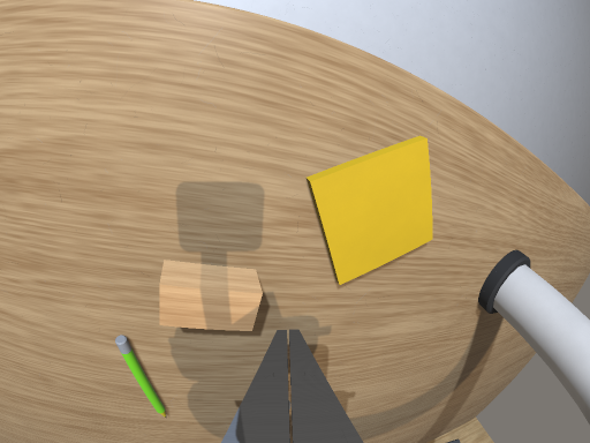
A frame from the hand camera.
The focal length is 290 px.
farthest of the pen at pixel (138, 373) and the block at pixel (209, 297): The pen
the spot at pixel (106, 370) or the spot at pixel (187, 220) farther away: The spot at pixel (106, 370)
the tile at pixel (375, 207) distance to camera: 7.3 in
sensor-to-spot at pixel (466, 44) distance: 38.5 in
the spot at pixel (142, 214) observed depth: 6.0 in
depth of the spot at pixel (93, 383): 8.0 in
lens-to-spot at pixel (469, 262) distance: 10.4 in
